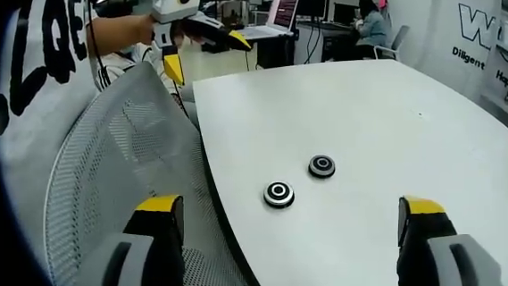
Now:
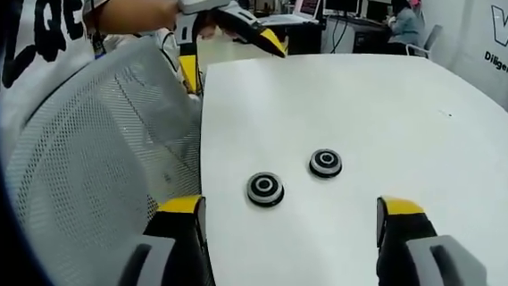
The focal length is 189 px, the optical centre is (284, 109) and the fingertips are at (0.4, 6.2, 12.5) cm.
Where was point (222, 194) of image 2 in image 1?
[239, 198]
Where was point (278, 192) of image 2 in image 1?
[290, 196]
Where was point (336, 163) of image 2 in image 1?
[330, 166]
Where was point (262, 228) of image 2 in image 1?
[282, 228]
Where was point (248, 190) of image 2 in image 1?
[265, 195]
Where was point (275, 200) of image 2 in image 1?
[288, 203]
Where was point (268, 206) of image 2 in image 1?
[282, 208]
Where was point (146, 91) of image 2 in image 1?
[143, 107]
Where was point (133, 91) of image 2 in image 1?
[131, 107]
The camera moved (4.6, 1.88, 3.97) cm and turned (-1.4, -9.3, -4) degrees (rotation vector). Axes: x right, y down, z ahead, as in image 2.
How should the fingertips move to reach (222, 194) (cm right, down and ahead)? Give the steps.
Same point in image 1: (239, 198)
Lens distortion: significant, but it mostly cancels in the depth
Corrected for the turn = (239, 198) rotated by (1.4, 9.3, 4) degrees = (265, 188)
Parallax in x = 265 - 222 = 43 px
Pixels from centre = 265 - 284 = -19 px
Depth = (focal length * move right - pixels from centre * move ahead) / parallax = (189 * 4.6 - (-19) * 3.97) / 43 = (869.4 - (-75.43)) / 43 = 944.83 / 43 = 22.0 cm
Right of the camera ≈ -8.0 cm
Down from the camera ≈ 11.0 cm
Offset = (right, down, depth) - fingertips = (-8.0, 11.0, 22.0) - (0.4, 6.2, 12.5) = (-8.4, 4.8, 9.5) cm
Between the fingers? no
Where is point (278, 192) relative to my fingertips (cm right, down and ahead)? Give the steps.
Same point in image 1: (290, 196)
Lens distortion: small
Corrected for the turn = (290, 196) rotated by (1.4, 9.3, 4) degrees = (315, 193)
Parallax in x = 315 - 278 = 37 px
Pixels from centre = 315 - 284 = 31 px
Depth = (focal length * move right - pixels from centre * move ahead) / parallax = (189 * 4.6 - 31 * 3.97) / 37 = (869.4 - 123.07) / 37 = 746.33 / 37 = 20.2 cm
Right of the camera ≈ -0.7 cm
Down from the camera ≈ 9.5 cm
Offset = (right, down, depth) - fingertips = (-0.7, 9.5, 20.2) - (0.4, 6.2, 12.5) = (-1.1, 3.3, 7.7) cm
Between the fingers? no
